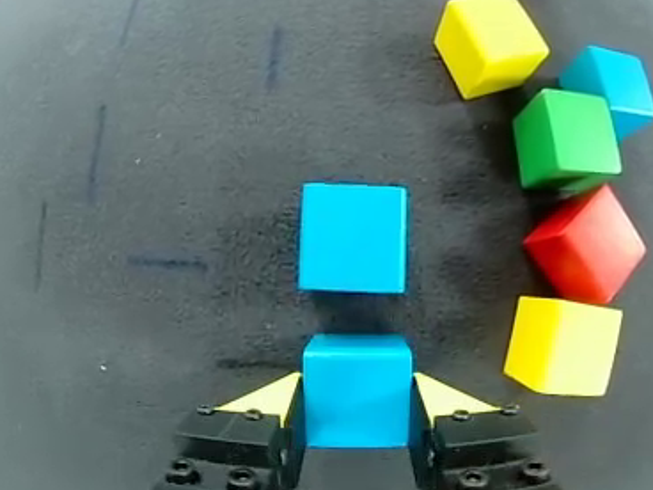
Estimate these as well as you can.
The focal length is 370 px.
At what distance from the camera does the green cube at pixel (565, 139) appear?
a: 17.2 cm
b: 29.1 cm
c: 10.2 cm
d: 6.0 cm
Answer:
c
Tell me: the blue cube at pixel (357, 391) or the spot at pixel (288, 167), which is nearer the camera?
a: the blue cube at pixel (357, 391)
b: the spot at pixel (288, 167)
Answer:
a
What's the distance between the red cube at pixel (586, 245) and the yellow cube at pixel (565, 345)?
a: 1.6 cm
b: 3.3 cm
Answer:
b
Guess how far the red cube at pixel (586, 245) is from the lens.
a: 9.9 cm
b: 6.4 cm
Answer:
a
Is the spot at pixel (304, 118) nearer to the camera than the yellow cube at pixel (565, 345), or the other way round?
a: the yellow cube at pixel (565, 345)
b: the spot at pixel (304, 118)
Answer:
a
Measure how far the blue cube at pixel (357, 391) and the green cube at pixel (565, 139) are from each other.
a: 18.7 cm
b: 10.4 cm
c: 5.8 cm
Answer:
b
